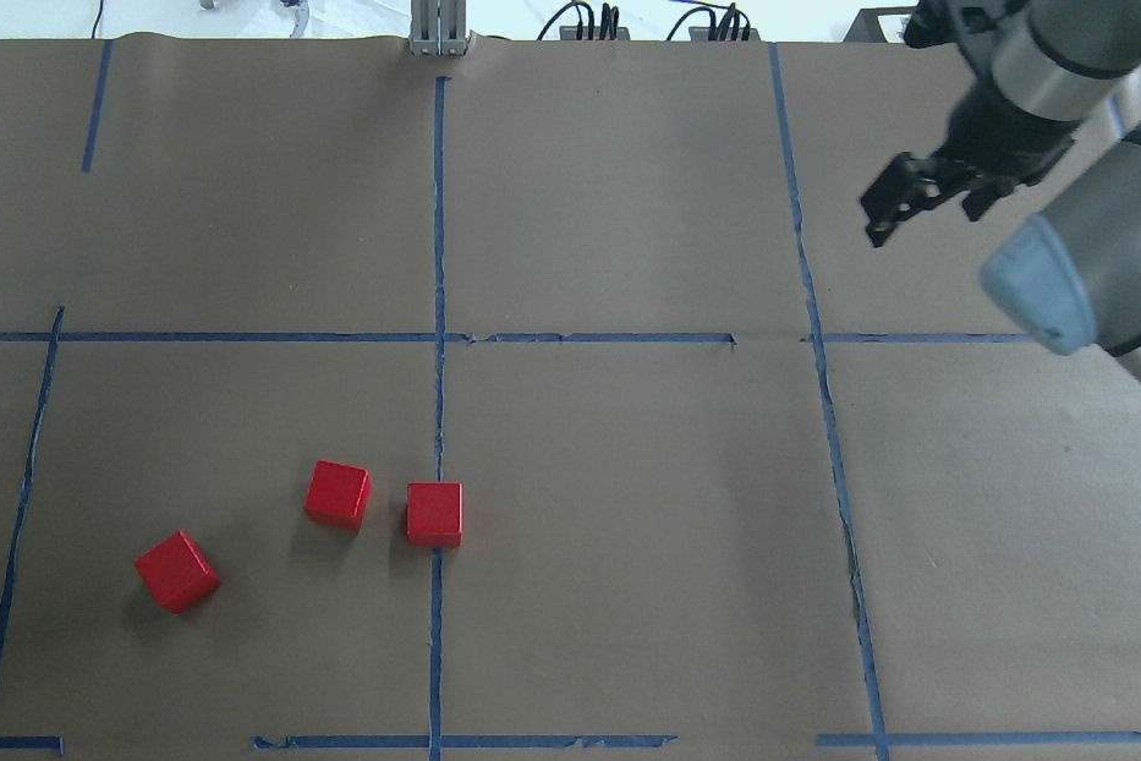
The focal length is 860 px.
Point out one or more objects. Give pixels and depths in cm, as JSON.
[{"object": "aluminium profile post", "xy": [438, 28], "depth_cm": 99.2}]
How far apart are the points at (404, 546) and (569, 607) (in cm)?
16.6
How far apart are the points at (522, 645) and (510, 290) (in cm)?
37.4
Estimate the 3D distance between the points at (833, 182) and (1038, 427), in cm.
34.0
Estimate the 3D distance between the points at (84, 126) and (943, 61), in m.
1.019
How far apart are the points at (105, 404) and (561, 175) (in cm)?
55.5
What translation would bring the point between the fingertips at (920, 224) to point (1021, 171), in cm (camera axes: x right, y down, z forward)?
0.3, -0.5, -12.7
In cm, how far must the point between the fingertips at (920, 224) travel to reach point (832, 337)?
18.6
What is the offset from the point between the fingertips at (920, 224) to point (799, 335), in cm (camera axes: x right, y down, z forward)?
-3.5, 7.4, 17.1
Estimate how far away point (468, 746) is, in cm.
75.7
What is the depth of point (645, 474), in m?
0.846
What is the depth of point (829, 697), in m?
0.772
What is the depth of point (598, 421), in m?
0.863
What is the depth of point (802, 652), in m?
0.787
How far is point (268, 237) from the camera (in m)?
0.939
